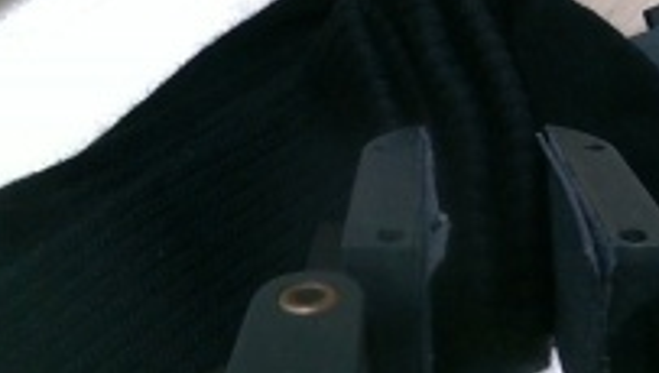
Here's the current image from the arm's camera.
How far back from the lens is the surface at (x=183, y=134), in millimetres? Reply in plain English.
The surface at (x=183, y=134) appears at a camera distance of 123mm.
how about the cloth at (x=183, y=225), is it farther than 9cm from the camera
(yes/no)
yes
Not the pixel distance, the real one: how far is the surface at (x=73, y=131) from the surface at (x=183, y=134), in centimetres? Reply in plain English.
The direct distance between the surface at (x=73, y=131) and the surface at (x=183, y=134) works out to 3.1cm.
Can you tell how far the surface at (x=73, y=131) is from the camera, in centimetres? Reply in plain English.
The distance from the camera to the surface at (x=73, y=131) is 14.2cm.
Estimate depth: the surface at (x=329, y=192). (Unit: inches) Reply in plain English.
The camera sees the surface at (x=329, y=192) at a depth of 5.0in.
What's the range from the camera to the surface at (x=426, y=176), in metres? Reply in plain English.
Measured from the camera, the surface at (x=426, y=176) is 0.091m away.
